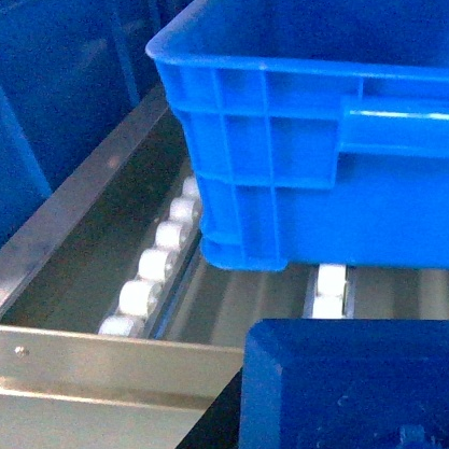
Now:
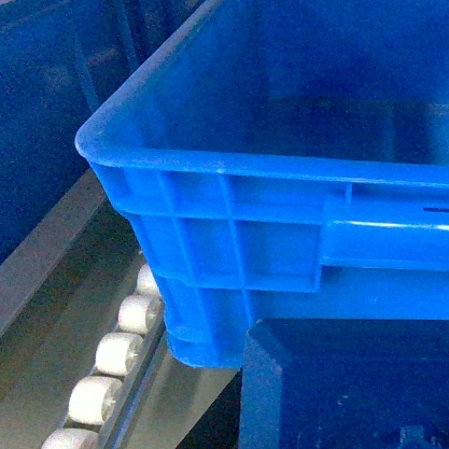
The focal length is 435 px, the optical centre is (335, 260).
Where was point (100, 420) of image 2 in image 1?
[145, 313]
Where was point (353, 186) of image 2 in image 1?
[364, 83]
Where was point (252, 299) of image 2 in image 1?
[279, 199]
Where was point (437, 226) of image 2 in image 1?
[430, 115]
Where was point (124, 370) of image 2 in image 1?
[163, 278]
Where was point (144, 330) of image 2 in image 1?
[178, 248]
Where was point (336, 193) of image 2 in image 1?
[350, 93]
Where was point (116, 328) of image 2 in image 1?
[155, 245]
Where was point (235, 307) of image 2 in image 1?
[263, 206]
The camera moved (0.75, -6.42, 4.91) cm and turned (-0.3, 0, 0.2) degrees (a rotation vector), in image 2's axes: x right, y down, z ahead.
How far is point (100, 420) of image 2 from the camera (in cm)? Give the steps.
Same point in image 1: (145, 313)
Lens distortion: small
Without the rotation = (145, 313) rotated by (0.3, 0, -0.2) degrees = (145, 311)
Shift in y = 311 - 420 = -109 px
Pixels from centre = 311 - 260 = 51 px
Depth = (focal length * move down - pixels from centre * move ahead) / shift = (435 * (-6.42) - 51 * 4.91) / (-109) = (-2792.7 - 250.41) / (-109) = -3043.11 / (-109) = 27.9 cm
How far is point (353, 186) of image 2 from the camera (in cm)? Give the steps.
Same point in image 1: (364, 83)
Lens distortion: small
Without the rotation = (364, 83) rotated by (0.3, 0, -0.2) degrees = (363, 80)
Shift in y = 80 - 186 = -106 px
Pixels from centre = 80 - 260 = -180 px
Depth = (focal length * move down - pixels from centre * move ahead) / shift = (435 * (-6.42) - (-180) * 4.91) / (-106) = (-2792.7 - (-883.8)) / (-106) = -1908.9 / (-106) = 18.0 cm
